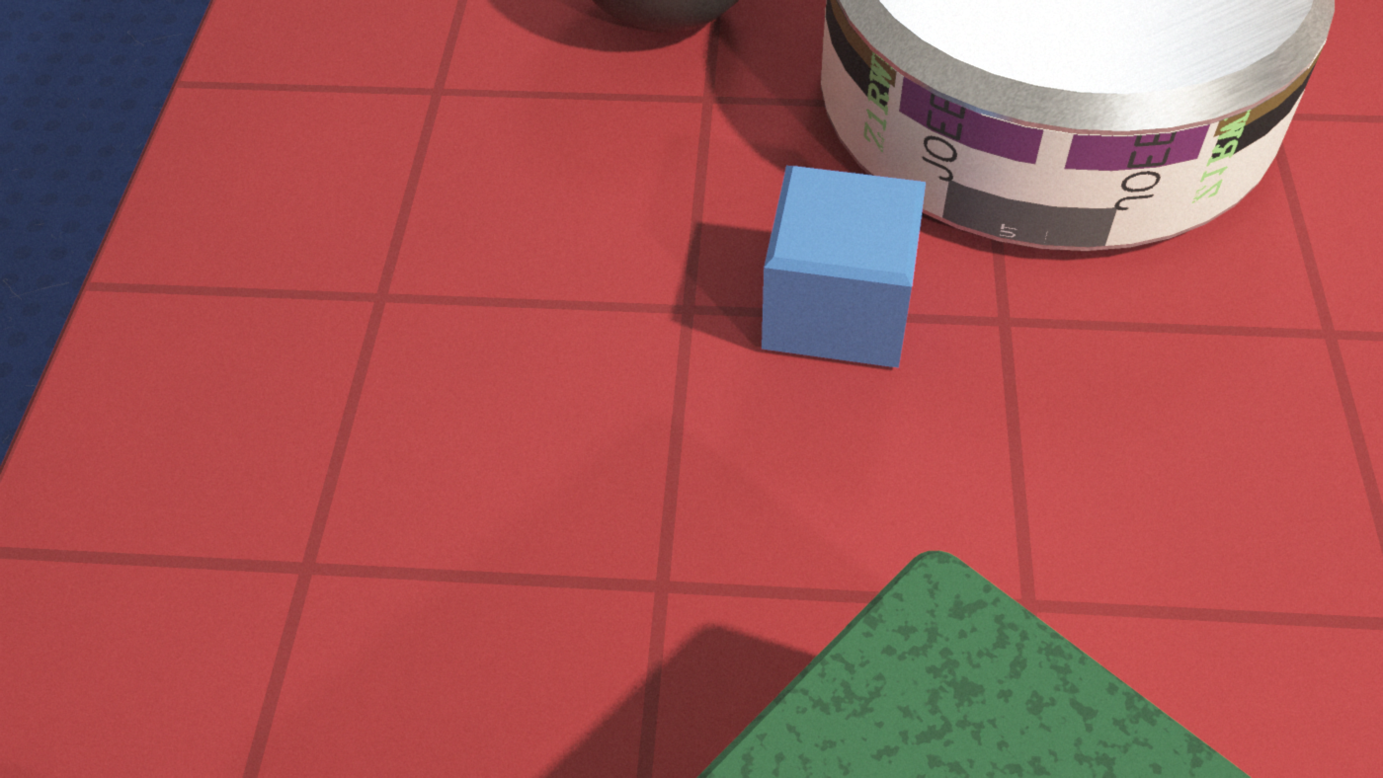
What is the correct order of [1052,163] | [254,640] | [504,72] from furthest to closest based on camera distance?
[504,72] > [1052,163] > [254,640]

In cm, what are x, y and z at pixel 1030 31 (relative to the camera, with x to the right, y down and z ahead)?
(5.4, -5.7, 21.5)

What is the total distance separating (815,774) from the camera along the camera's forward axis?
0.140 meters

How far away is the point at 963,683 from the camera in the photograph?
146 millimetres

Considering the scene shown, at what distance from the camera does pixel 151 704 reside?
0.615 feet

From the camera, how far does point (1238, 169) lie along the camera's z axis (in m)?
0.223

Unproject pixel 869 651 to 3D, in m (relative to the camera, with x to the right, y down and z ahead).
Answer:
(0.020, 0.029, 0.149)

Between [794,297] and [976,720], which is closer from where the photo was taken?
[976,720]

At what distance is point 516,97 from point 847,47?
69 mm

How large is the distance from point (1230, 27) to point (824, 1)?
88 millimetres

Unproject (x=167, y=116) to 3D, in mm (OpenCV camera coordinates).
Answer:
(-101, -53, 260)

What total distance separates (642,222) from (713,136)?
25 millimetres

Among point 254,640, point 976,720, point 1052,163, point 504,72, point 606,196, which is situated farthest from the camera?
point 504,72

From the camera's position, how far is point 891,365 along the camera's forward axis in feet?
0.715

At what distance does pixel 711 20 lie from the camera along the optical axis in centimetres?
26.3

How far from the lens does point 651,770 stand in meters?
0.180

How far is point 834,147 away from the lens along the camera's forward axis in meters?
0.251

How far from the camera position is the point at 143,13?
1.369m

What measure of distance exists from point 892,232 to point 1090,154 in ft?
0.112

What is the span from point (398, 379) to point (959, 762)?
0.117 metres

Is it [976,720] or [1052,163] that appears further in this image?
[1052,163]

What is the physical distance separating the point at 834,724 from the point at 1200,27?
13.5 cm
